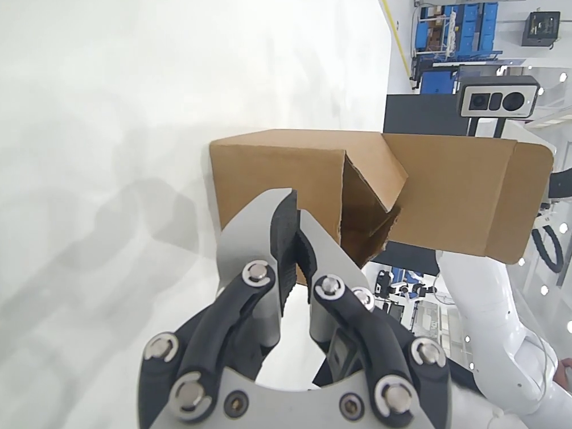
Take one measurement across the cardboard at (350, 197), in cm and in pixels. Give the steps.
Actual span ~ 19.4 cm
Endpoints: (215, 192), (539, 206)
Apparent span = sqrt((539 - 215)**2 + (206 - 192)**2) = 324 px
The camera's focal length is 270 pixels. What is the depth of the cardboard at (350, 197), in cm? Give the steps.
Distance = focal length * actual span / apparent span = 270 * 19.4 / 324 = 16.2 cm
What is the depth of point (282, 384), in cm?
31.5
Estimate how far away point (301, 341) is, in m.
0.354
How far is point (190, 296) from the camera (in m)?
0.165
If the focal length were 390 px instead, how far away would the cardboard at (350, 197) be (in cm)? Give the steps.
Distance = focal length * actual span / apparent span = 390 * 19.4 / 324 = 23.4 cm
